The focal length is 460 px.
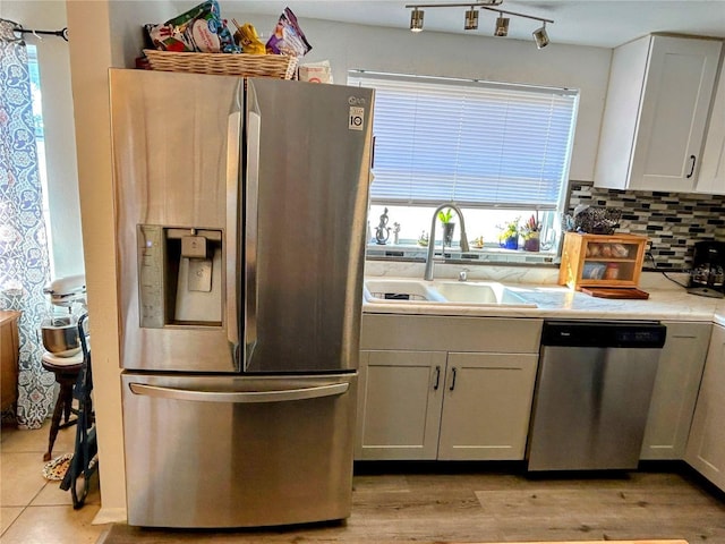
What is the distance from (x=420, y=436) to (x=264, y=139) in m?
1.55

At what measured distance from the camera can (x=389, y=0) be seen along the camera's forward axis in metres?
2.10

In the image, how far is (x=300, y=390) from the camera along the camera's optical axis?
1710 millimetres

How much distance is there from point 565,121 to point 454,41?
31.7 inches

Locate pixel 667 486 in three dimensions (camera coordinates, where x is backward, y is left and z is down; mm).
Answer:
(-2338, -1543, 1085)

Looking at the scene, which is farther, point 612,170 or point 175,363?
point 612,170

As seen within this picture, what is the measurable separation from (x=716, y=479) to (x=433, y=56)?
254cm

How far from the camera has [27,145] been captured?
2.29m

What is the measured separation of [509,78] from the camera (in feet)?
8.49

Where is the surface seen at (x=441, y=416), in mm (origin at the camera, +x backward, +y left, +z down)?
(-2227, -379, 695)

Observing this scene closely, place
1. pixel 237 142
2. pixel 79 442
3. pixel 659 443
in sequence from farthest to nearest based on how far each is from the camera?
pixel 659 443 → pixel 79 442 → pixel 237 142

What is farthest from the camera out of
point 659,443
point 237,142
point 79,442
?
point 659,443

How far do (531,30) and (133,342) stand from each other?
2354mm

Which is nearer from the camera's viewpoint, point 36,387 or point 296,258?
point 296,258

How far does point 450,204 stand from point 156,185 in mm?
1498

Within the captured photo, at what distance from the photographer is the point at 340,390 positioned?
1.76 metres

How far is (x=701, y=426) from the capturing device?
2.29 meters

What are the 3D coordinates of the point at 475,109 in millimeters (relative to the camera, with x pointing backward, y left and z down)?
(-2645, -644, -929)

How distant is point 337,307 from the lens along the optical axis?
1689mm

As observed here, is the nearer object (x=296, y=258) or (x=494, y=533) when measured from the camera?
(x=296, y=258)

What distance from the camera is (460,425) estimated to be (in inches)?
88.4

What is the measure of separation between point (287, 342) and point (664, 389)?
191cm

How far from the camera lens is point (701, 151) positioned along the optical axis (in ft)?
8.02
